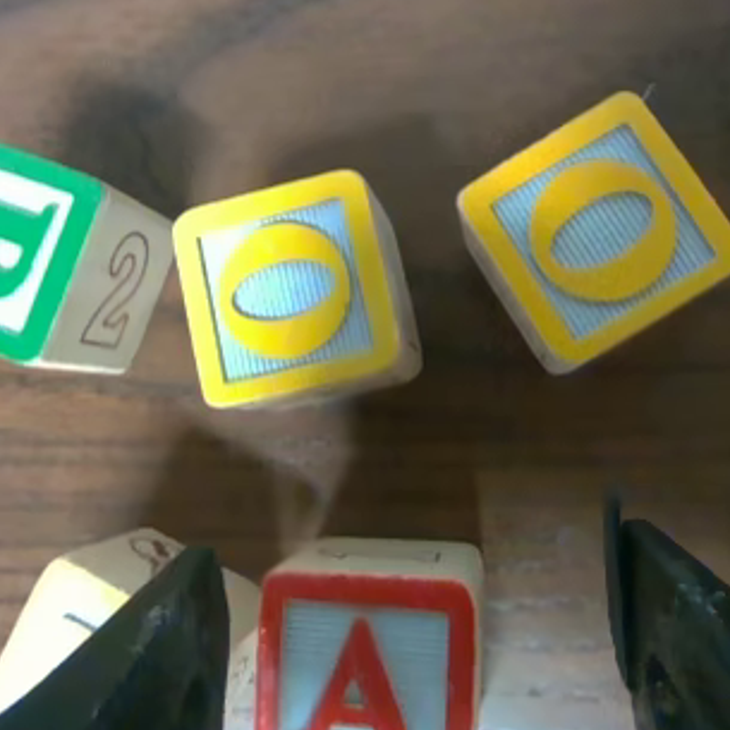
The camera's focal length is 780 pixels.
- What's the actual width across the yellow-edged block near (601,238)?
- About 0.031 meters across.
- Estimate the camera's range to the yellow-edged block near (601,238).
- Looks like 0.107 meters.
